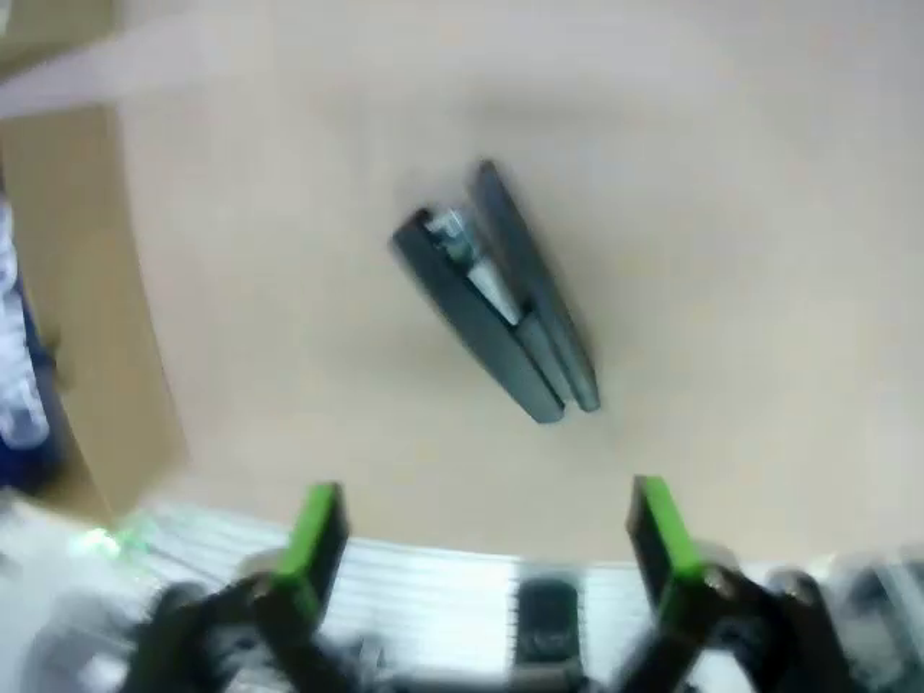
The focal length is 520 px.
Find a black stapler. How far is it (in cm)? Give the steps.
Position in the image: (477, 260)
Edges: (446, 210), (557, 420)
Size in the image = √((557 − 446)² + (420 − 210)²) = 238 px
Actual size ≈ 10.8 cm
Distance from the camera = focal length × actual size ÷ size in the image = 520 × 10.8 ÷ 238 = 23.6 cm
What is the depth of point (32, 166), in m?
0.162
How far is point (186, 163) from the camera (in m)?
0.224
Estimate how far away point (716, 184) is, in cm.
20.9
